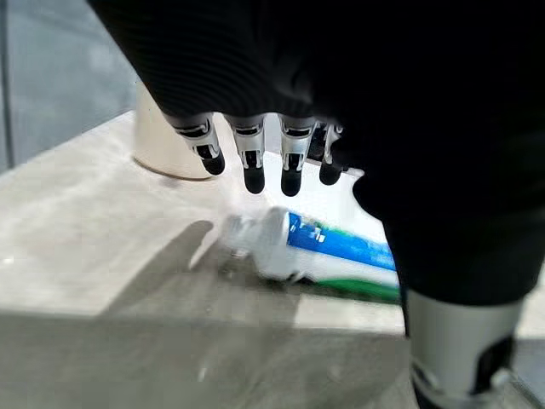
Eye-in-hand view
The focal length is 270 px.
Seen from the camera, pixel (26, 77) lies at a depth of 42 centimeters.
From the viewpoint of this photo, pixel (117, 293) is 14 centimeters away.
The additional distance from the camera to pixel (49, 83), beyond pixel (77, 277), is 29 centimeters.
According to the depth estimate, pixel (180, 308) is 14 centimeters from the camera.
